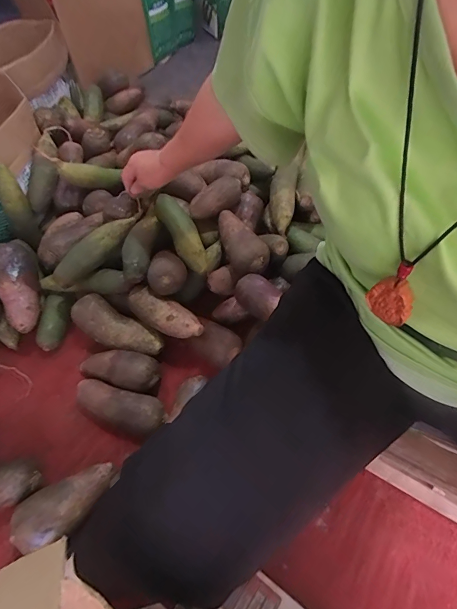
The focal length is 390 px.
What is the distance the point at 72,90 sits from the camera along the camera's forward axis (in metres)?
1.25

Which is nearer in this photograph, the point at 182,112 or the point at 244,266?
the point at 244,266

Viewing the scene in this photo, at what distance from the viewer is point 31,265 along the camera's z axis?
2.659 ft

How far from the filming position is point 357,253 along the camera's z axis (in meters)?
0.29

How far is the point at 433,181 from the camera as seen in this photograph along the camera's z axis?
22.2 cm

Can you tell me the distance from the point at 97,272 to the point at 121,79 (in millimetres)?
925

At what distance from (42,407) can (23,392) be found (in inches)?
1.86

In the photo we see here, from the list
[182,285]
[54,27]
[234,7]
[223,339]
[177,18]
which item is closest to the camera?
[234,7]

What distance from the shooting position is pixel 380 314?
0.998 feet

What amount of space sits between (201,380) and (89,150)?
2.168 feet

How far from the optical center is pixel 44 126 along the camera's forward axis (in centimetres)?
95.4

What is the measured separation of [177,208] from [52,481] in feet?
1.80

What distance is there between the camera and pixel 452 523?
590mm

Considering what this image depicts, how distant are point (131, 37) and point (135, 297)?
3.836 feet

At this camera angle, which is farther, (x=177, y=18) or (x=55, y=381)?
(x=177, y=18)

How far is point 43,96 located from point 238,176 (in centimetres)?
67.1

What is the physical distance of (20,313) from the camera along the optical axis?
756 millimetres

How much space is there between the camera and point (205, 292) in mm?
808

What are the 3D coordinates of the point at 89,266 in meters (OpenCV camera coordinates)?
(-0.270, -0.074, 0.756)

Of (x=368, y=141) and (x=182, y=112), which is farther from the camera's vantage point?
(x=182, y=112)

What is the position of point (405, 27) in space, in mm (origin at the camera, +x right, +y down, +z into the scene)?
(91, -143, 200)

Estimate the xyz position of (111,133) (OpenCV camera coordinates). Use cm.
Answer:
(-32.0, -46.6, 106.1)

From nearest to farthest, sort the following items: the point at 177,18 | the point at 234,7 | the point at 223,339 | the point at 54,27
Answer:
the point at 234,7 < the point at 223,339 < the point at 54,27 < the point at 177,18
